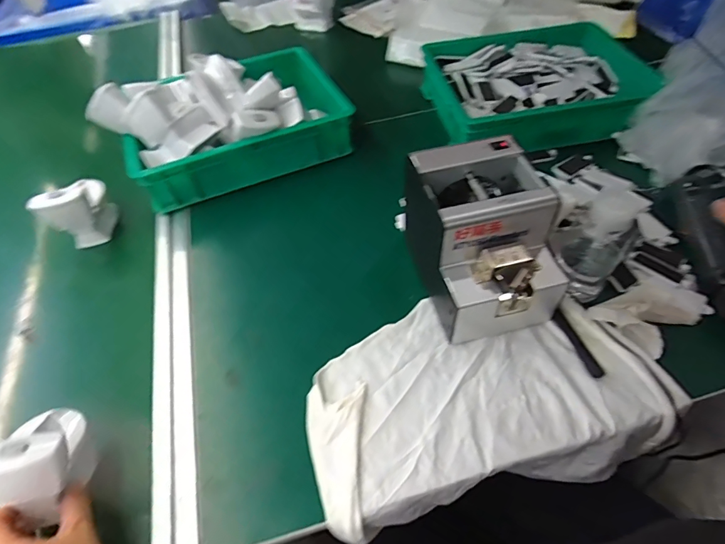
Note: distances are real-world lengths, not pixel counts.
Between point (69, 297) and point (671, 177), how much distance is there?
0.880 meters

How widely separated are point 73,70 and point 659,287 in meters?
1.655

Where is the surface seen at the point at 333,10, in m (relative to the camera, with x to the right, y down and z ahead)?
(-0.066, -0.592, 0.976)

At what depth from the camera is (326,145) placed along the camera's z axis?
67.8 cm

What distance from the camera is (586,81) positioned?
0.776m

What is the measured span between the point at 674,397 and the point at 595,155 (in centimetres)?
39.0

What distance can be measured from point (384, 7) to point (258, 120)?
1.983ft

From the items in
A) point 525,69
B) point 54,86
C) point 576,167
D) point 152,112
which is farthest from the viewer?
point 54,86

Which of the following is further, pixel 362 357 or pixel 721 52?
pixel 721 52

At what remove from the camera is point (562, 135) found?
69.7 centimetres

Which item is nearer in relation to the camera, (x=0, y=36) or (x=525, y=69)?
(x=525, y=69)

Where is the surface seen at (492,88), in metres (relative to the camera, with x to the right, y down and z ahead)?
(0.224, -0.316, 0.745)

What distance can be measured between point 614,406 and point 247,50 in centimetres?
110.1

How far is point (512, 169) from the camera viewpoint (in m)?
0.495

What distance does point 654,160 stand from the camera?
647 mm

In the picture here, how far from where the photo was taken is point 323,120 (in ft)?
2.132

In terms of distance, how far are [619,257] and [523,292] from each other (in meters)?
0.150

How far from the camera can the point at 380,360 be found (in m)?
0.490

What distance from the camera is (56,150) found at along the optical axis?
149.2cm

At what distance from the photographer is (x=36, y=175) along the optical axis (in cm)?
152.6

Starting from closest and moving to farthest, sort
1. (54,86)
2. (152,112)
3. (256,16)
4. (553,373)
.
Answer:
(553,373), (152,112), (256,16), (54,86)

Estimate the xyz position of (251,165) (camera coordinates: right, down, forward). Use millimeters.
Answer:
(-170, -163, 662)

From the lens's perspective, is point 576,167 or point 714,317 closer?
point 714,317
